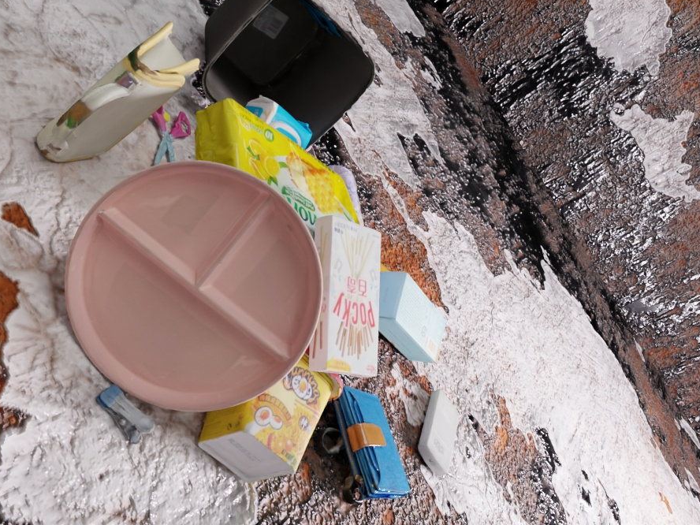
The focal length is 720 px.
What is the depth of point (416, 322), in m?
1.05
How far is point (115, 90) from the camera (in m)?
0.69
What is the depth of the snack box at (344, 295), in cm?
74.4
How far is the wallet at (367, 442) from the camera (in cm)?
88.9
